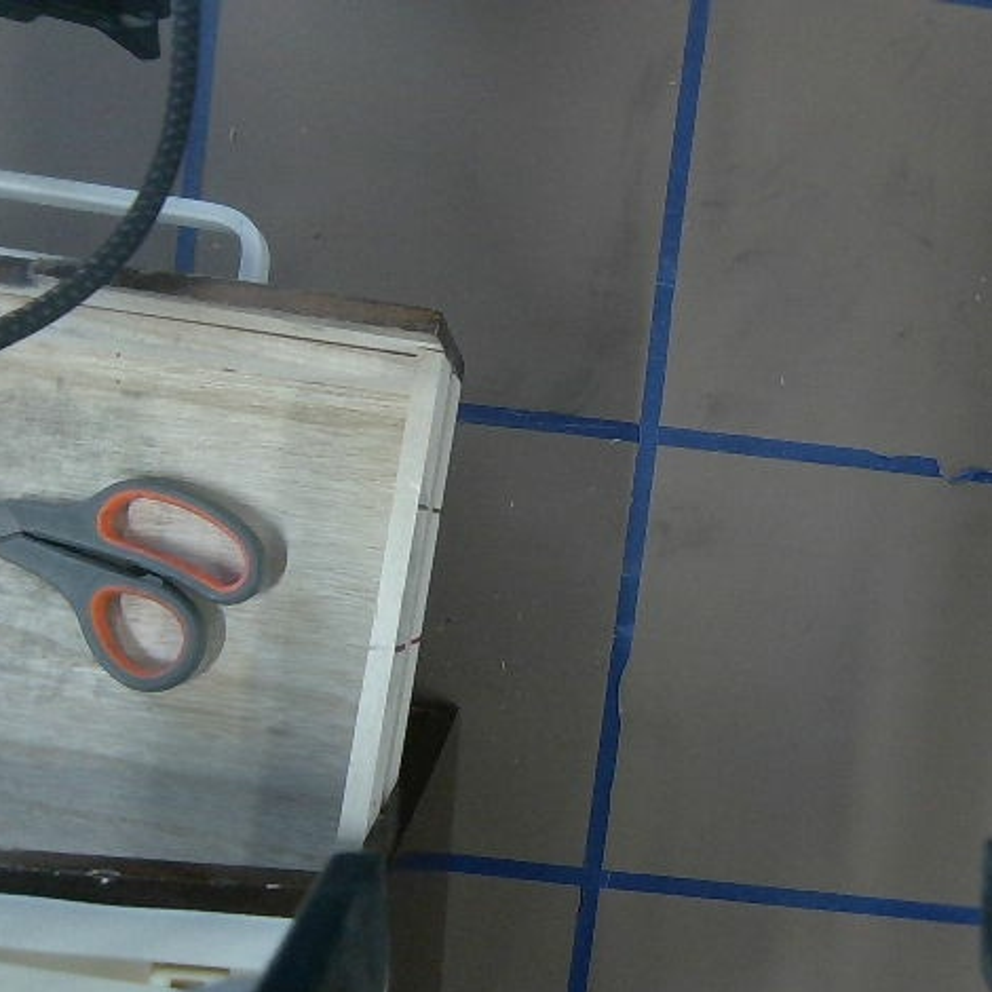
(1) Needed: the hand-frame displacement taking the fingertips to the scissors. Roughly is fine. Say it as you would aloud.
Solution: Left: twenty centimetres; up: one centimetre; forward: twenty-two centimetres
